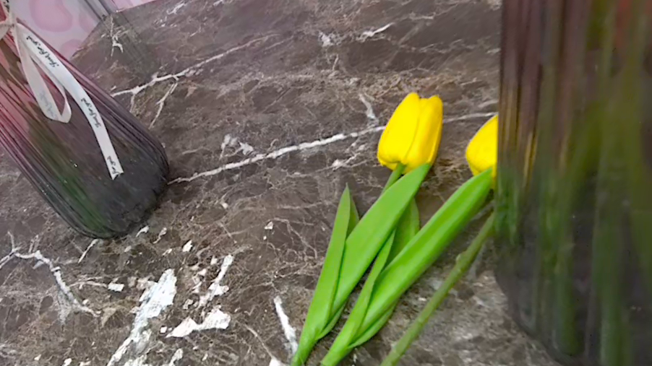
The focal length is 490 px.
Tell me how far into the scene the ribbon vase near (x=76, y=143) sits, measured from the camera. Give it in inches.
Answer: 14.2in.
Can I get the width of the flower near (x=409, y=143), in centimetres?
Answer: 3.2cm.
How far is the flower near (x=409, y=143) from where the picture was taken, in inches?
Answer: 11.0in.
